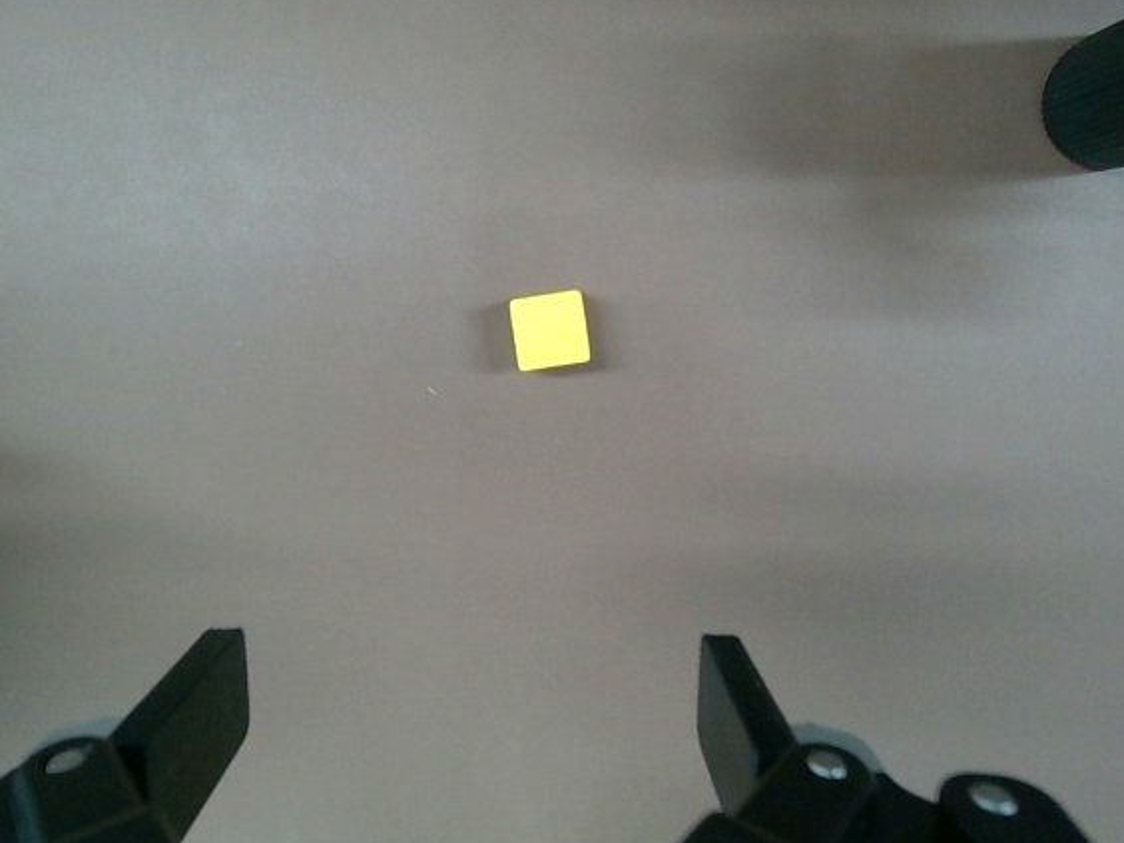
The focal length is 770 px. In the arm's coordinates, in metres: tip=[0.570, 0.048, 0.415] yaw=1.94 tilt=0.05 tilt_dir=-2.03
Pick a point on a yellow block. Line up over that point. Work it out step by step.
Yellow block: at (551, 325)
Going straight down, the gripper lands at: (531, 408)
Gap right in the image ≈ 0.016 m
Gap up in the image ≈ 0.064 m
Image right, in the arm's axes = (cos(yaw), sin(yaw)) = (cos(1.94), sin(1.94)) = (-0.361, 0.933)
Image up, in the arm's axes = (-sin(yaw), cos(yaw)) = (-0.933, -0.361)
Move = gap right × image right + gap up × image up = 0.016 × (-0.361, 0.933) + 0.064 × (-0.933, -0.361) = (-0.065, -0.008) m
Goal = tip + move = (0.570, 0.048) + (-0.065, -0.008) = (0.505, 0.040) m
Distance to move = √((-0.065)² + (-0.008)²) = 0.065 m
Lined up to begin with (within 0.02 m)? 0.065 ≥ 0.02, so no
